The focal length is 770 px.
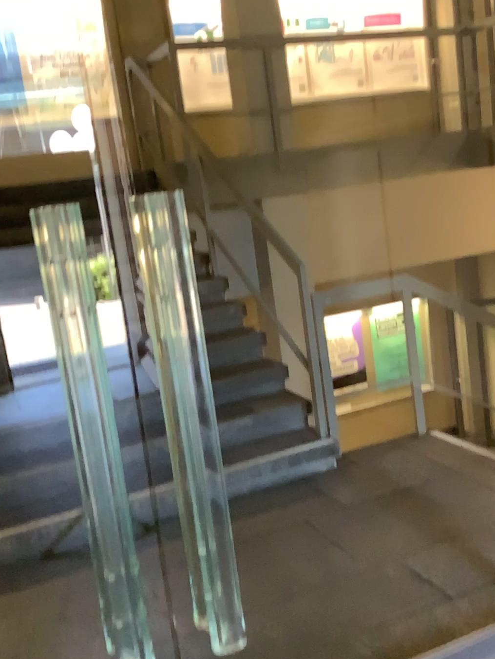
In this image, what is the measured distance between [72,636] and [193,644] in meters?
0.55

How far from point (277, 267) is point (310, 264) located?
19 centimetres

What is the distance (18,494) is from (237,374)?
4.71 feet

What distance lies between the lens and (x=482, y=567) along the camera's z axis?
291 cm

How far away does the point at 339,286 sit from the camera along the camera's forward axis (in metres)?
4.30

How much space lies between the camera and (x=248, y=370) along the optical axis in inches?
183

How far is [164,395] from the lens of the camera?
1881 millimetres

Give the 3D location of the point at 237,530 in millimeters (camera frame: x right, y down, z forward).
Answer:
(-44, 914, 3523)

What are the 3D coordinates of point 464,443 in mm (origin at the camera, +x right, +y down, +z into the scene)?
(1208, 635, 4274)

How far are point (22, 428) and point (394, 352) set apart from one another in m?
2.08

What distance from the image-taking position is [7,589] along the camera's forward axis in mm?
3315

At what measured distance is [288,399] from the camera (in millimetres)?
4421

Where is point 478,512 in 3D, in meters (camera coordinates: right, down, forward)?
(1.01, 0.80, 3.35)

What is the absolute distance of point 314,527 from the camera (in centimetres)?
345

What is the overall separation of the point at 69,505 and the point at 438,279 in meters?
2.43

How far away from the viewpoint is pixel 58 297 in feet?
5.81

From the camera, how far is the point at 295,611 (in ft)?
9.18
